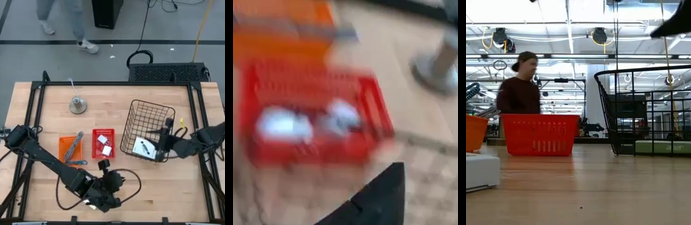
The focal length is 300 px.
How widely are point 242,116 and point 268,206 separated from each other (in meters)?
0.09

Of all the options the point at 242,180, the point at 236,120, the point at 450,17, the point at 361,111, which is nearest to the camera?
the point at 242,180

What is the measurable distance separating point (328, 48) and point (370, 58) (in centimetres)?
10.7

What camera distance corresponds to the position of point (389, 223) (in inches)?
2.77

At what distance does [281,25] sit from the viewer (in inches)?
15.90

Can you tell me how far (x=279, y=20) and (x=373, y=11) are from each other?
0.27 meters

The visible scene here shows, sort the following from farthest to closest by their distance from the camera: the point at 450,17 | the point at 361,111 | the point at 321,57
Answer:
the point at 450,17 > the point at 321,57 > the point at 361,111

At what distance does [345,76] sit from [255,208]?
180 mm

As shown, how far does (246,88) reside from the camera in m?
0.34

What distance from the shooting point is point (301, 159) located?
325 mm

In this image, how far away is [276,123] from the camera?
32.5 cm

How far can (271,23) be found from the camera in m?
0.40

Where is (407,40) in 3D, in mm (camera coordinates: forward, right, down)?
(586, 121, -141)

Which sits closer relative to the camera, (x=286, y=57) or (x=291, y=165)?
(x=291, y=165)

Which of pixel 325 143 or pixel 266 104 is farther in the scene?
pixel 266 104

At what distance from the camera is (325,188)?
1.048 ft

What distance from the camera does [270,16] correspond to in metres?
0.48

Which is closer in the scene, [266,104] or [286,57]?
[266,104]

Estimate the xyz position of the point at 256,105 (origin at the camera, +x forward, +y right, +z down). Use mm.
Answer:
(368, -96, -8)

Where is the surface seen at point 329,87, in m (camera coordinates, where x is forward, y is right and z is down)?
(0.387, -0.017, -0.031)

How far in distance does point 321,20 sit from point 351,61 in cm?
7.3

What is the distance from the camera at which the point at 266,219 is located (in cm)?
28.4

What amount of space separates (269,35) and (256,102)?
0.08 m
